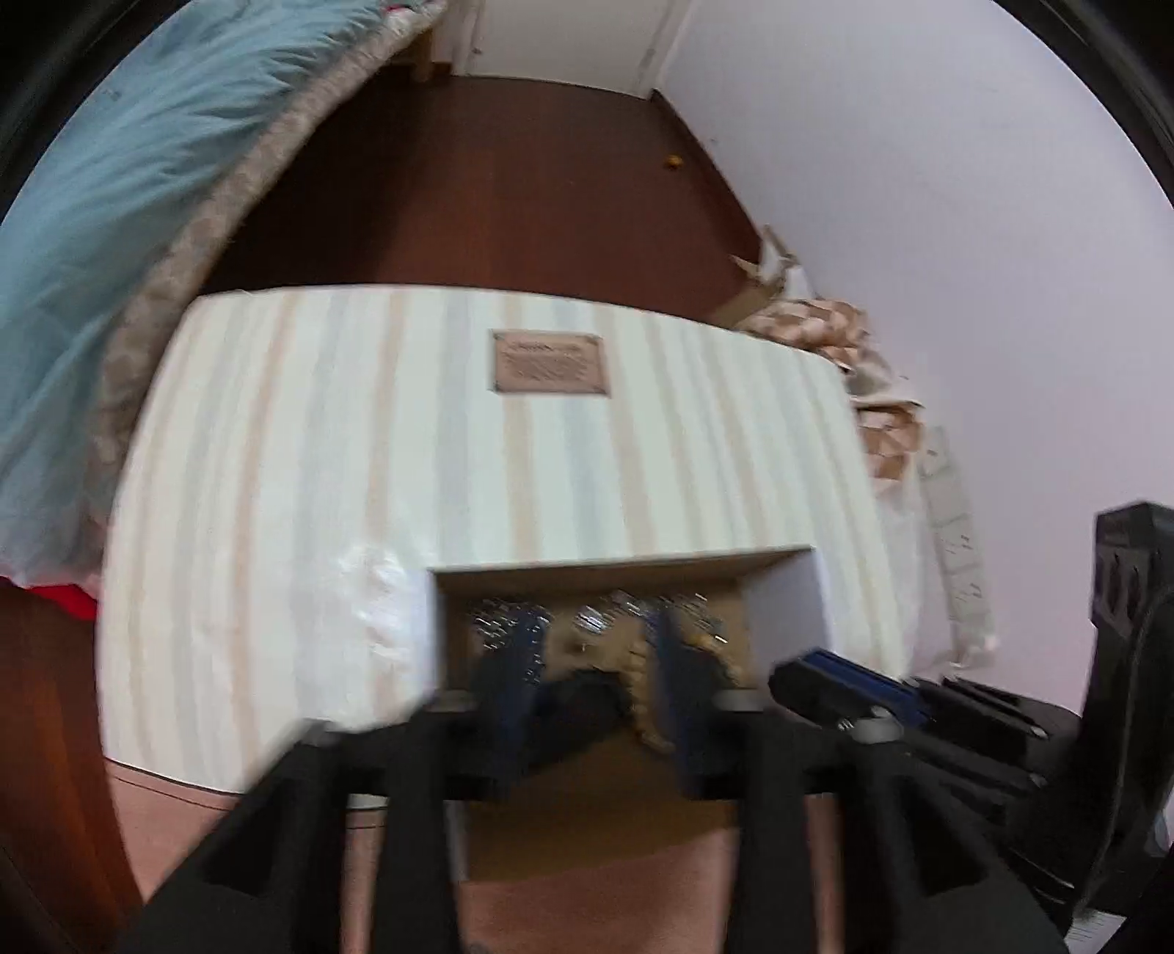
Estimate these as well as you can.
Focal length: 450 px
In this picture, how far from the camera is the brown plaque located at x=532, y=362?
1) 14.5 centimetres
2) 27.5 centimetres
2)
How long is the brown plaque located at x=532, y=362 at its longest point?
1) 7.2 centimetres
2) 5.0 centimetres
1)
